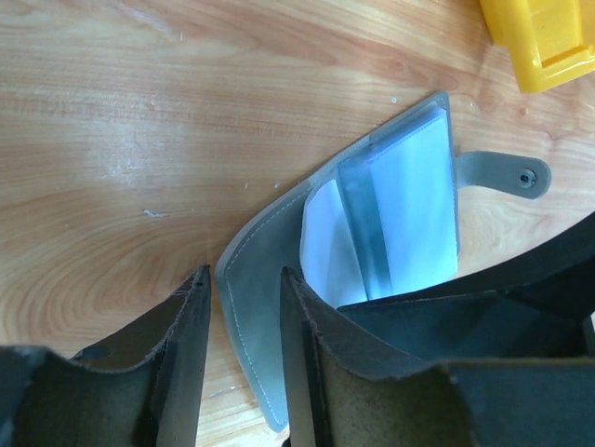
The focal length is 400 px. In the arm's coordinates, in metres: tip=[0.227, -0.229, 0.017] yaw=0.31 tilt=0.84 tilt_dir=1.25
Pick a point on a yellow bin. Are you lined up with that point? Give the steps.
Yellow bin: at (564, 36)
Spot straight below the gripper: (232, 268)
Offset right in the picture ≈ 0.150 m
Offset up in the picture ≈ 0.096 m
Picture right, in the arm's axes = (cos(yaw), sin(yaw)) = (cos(0.31), sin(0.31)) = (0.952, 0.305)
Picture up, in the arm's axes = (-sin(yaw), cos(yaw)) = (-0.305, 0.952)
Move = offset right × picture right + offset up × picture up = 0.150 × (0.952, 0.305) + 0.096 × (-0.305, 0.952) = (0.114, 0.137) m
New position = tip + move = (0.227, -0.229) + (0.114, 0.137) = (0.341, -0.092) m
Distance to move = √(0.114² + 0.137²) = 0.178 m
Lined up (within 0.02 m)? 0.178 ≥ 0.02, so no
